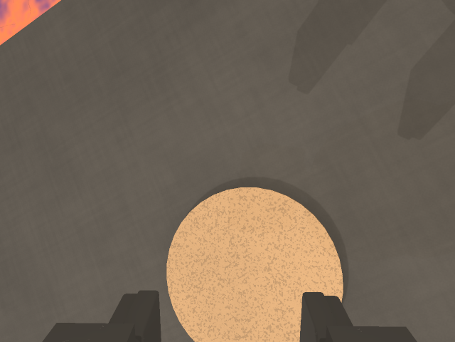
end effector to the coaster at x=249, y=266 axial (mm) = 60
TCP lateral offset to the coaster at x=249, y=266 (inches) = 0.4 to the right
